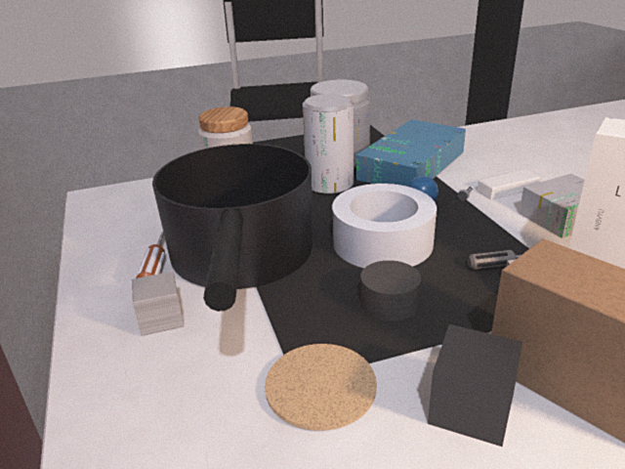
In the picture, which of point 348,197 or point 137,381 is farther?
point 348,197

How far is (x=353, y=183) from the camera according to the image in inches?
30.14

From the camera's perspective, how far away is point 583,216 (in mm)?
481

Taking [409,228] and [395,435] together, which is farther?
[409,228]

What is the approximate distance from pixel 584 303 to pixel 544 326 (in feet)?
0.13

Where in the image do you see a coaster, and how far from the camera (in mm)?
(320, 387), 443 mm

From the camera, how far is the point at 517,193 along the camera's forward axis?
737 mm

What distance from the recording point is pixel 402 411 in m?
0.43

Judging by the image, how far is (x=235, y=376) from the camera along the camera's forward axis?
0.47 m

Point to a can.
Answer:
(329, 142)

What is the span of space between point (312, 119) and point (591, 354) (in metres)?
0.44

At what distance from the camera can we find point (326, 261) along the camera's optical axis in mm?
609

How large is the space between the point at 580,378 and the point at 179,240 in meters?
0.38

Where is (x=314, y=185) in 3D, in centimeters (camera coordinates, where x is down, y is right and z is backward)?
(-6.7, 0.3, -74.7)

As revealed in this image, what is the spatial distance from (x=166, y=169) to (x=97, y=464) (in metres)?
0.33

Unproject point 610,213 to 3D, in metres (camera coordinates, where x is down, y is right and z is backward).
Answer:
(-0.018, 0.253, -0.468)

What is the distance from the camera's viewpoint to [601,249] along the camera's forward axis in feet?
1.59

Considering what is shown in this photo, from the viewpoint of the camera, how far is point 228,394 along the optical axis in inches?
17.67

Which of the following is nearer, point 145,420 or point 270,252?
point 145,420

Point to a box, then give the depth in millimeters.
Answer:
(553, 203), 634 millimeters
